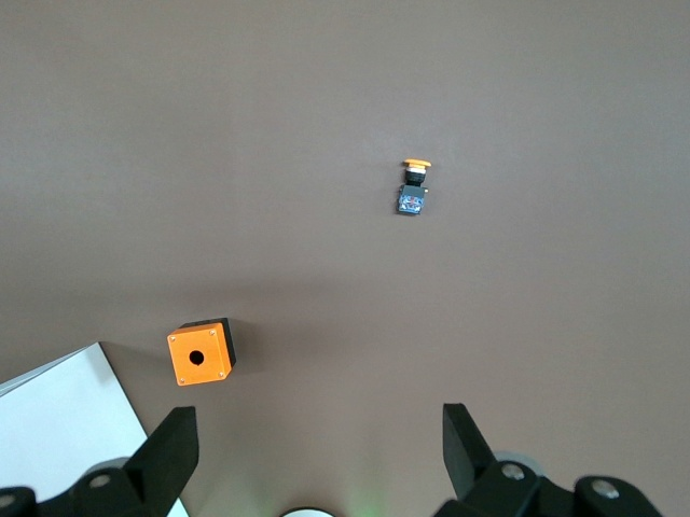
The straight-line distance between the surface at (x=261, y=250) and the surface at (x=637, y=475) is 28.4in.
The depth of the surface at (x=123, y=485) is 4.0in.
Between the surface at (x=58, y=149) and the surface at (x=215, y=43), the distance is 11.1in.
